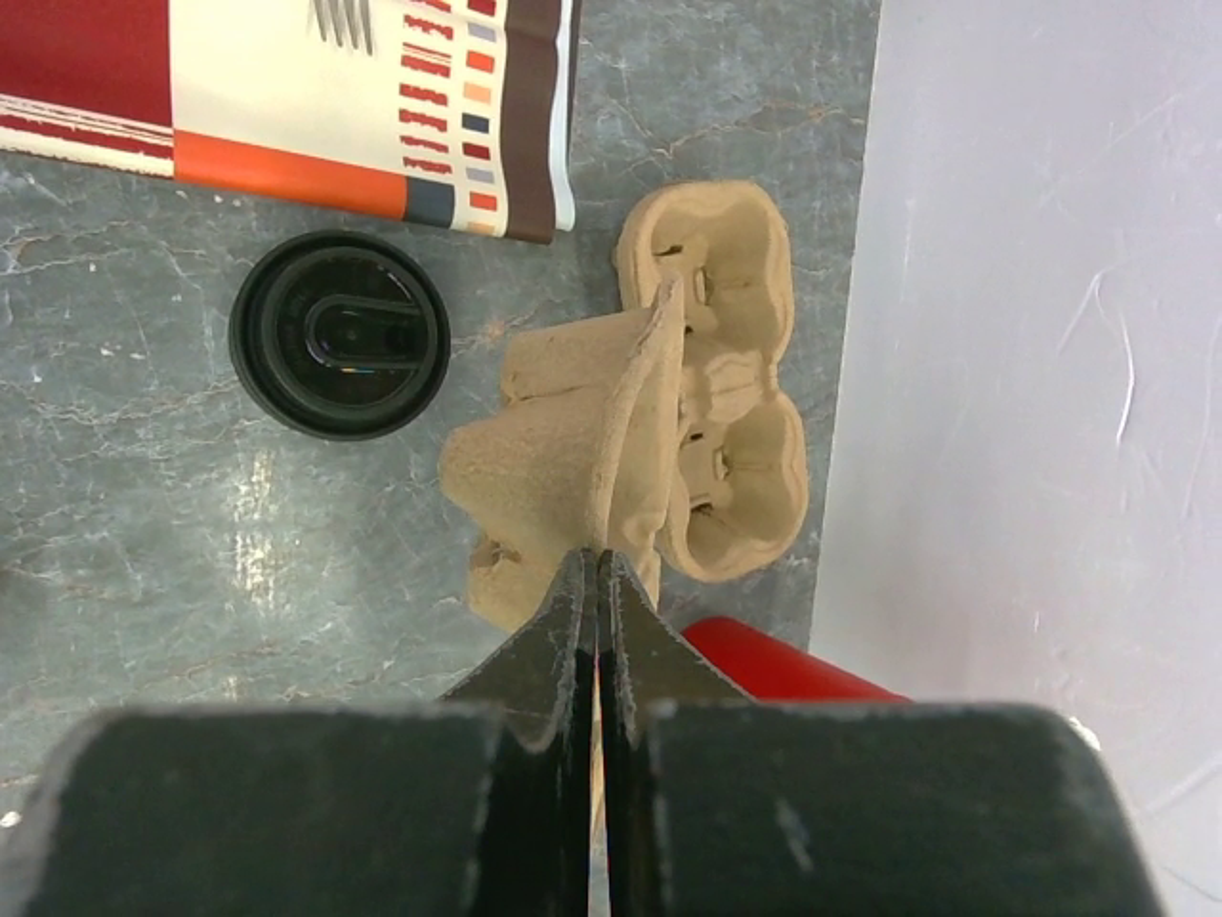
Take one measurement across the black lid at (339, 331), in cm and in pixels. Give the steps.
Real size: about 8.7 cm
Edges: (339, 232), (339, 438)
Size in the image = 438 - 232 = 206 px
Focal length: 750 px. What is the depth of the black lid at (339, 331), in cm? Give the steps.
Distance from the camera = focal length * real size / size in the image = 750 * 8.7 / 206 = 31.7 cm
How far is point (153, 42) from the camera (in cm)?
29.0
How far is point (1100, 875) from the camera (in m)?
0.029
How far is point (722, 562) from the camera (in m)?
0.419
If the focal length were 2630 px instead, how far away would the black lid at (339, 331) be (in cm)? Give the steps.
Distance from the camera = focal length * real size / size in the image = 2630 * 8.7 / 206 = 111.1 cm
